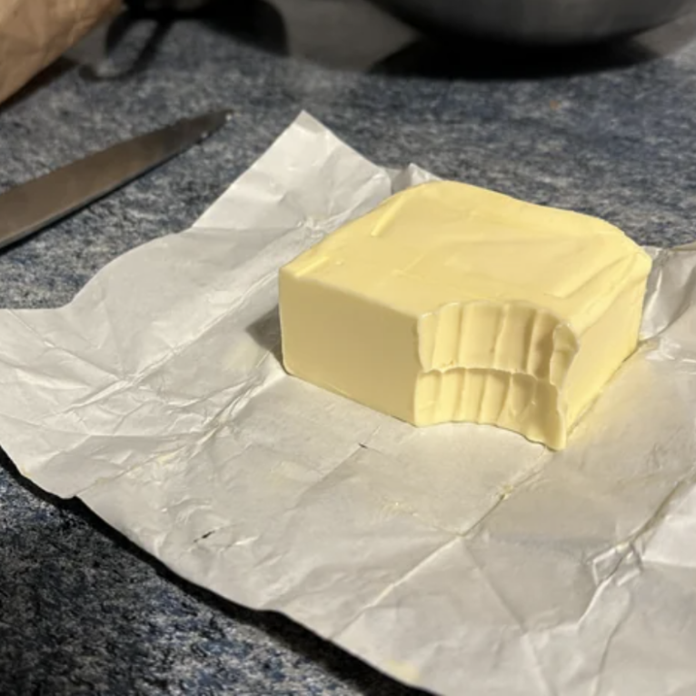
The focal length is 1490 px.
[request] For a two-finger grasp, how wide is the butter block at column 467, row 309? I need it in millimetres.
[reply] The width of the butter block at column 467, row 309 is 65 millimetres.
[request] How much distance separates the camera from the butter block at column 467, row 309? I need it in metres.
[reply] Relative to the camera, the butter block at column 467, row 309 sits at a depth of 0.403 metres.
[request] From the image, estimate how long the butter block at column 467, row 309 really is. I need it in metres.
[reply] In real life, the butter block at column 467, row 309 is about 0.100 metres long.
